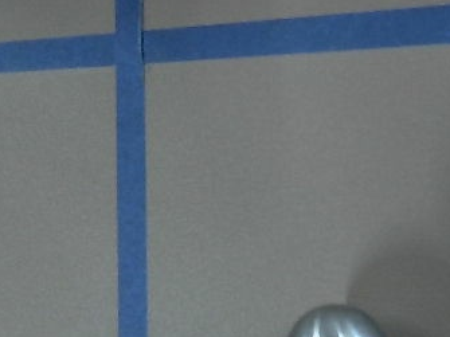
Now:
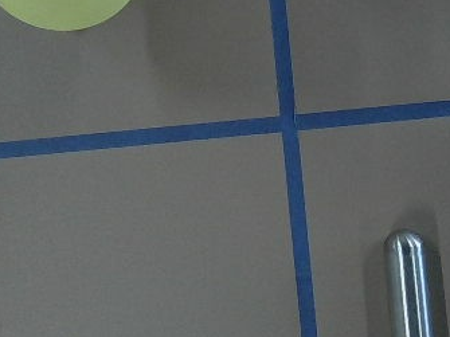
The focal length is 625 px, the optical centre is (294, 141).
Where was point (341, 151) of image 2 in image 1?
[223, 114]
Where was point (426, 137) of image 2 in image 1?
[408, 97]
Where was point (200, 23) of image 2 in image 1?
out of view
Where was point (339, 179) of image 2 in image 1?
[213, 175]
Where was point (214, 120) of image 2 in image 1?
[8, 39]
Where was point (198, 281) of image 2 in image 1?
out of view
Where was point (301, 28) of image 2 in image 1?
out of view
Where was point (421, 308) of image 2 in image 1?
out of view
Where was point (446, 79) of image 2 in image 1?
out of view
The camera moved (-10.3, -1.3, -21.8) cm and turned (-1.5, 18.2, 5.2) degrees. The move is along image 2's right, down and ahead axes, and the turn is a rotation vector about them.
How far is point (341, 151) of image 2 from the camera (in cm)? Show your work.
Same point in image 1: (223, 114)
Lens distortion: small
Corrected for the turn = (223, 114) rotated by (1.5, -18.2, -5.2) degrees = (4, 111)
Shift in x = 4 - 341 = -337 px
Pixels from centre = 4 - 294 = -290 px
Depth = (focal length · move right - pixels from centre · move ahead) / shift = (625 · (-10.3) - (-290) · (-21.8)) / (-337) = (-6437.5 - 6322) / (-337) = -12759.5 / (-337) = 37.9 cm
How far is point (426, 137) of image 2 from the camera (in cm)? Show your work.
Same point in image 1: (408, 97)
Lens distortion: small
Corrected for the turn = (408, 97) rotated by (1.5, -18.2, -5.2) degrees = (203, 80)
Shift in x = 203 - 426 = -223 px
Pixels from centre = 203 - 294 = -91 px
Depth = (focal length · move right - pixels from centre · move ahead) / shift = (625 · (-10.3) - (-91) · (-21.8)) / (-223) = (-6437.5 - 1983.8) / (-223) = -8421.3 / (-223) = 37.8 cm
